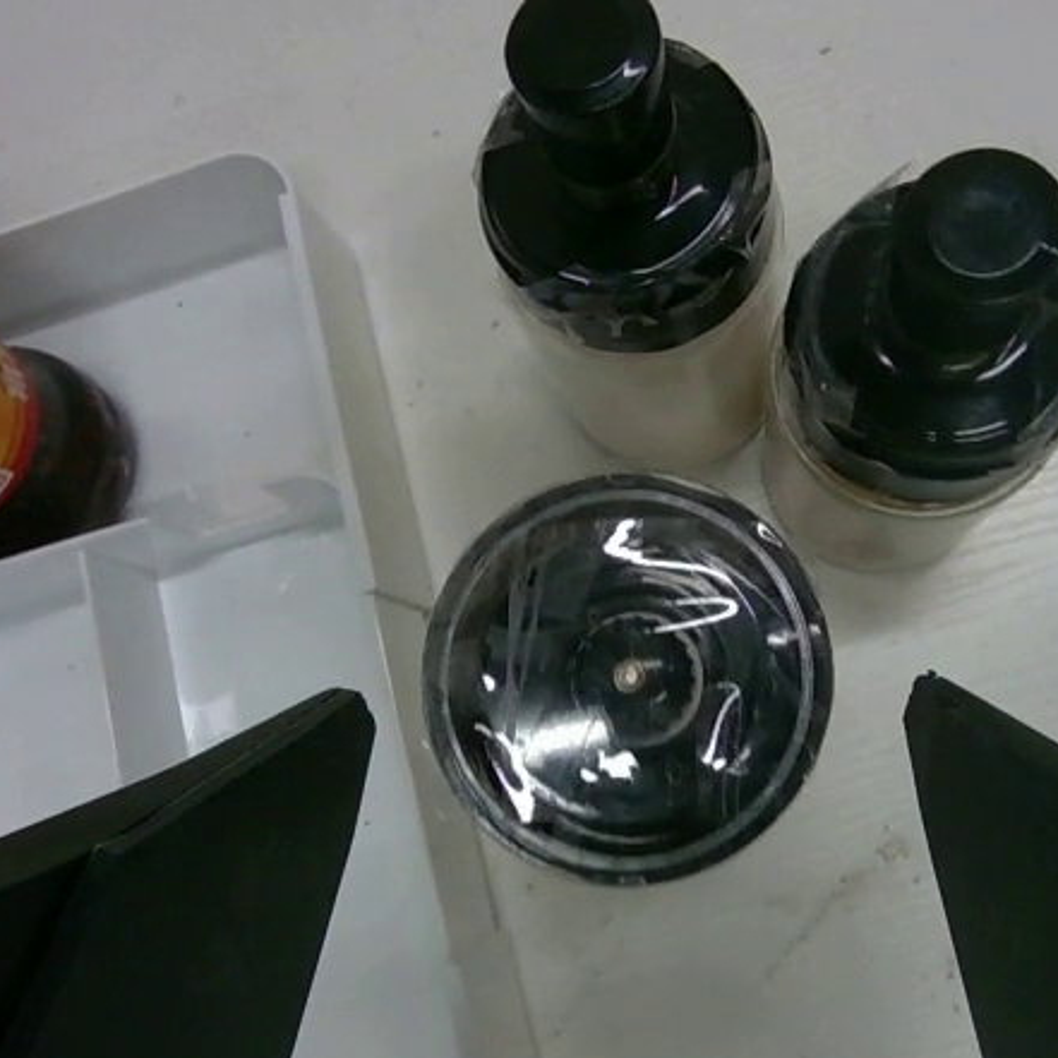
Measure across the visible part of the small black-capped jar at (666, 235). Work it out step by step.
True size ~ 5.7 cm
Edges: (485, 235), (778, 235)
Apparent size = 778 - 485 = 293 px
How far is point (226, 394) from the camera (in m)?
0.30
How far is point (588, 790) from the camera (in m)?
0.14
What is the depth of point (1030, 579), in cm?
26.6
